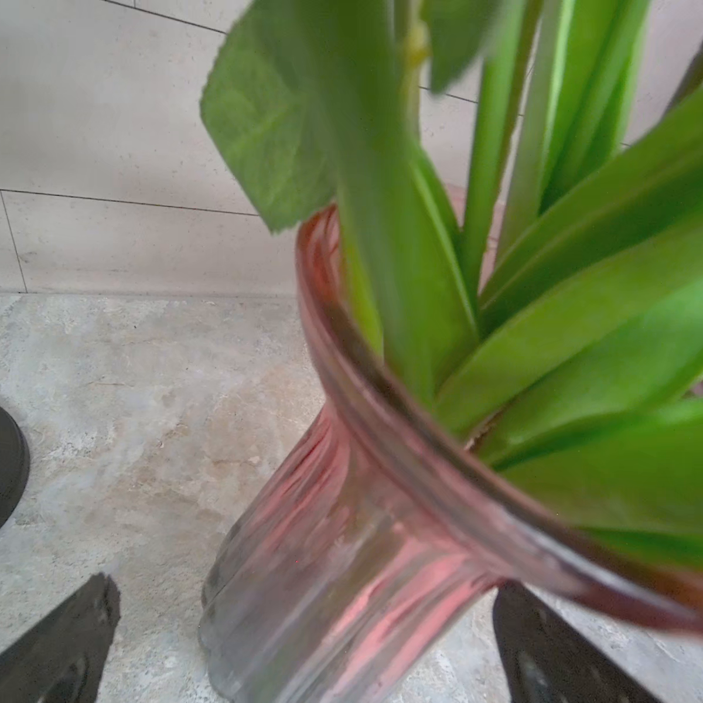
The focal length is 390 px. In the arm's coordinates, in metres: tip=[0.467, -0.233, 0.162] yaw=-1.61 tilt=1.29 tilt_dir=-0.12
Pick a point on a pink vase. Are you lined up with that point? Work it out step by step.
Pink vase: pixel (344, 601)
Going straight down, the gripper lands at: (251, 666)
Error right in the picture ≈ 0.017 m
Error up in the picture ≈ 0.005 m
Picture right, in the arm's axes = (cos(yaw), sin(yaw)) = (cos(-1.61), sin(-1.61)) = (-0.039, -0.999)
Picture up, in the arm's axes = (-sin(yaw), cos(yaw)) = (0.999, -0.039)
Move = error right * picture right + error up * picture up = 0.017 * (-0.039, -0.999) + 0.005 * (0.999, -0.039) = (0.004, -0.017) m
New position = tip + move = (0.467, -0.233) + (0.004, -0.017) = (0.471, -0.250) m
Distance to move = sqrt(0.004^2 + (-0.017)^2) = 0.017 m
Lined up (within 0.02 m)? 0.017 < 0.02, so yes
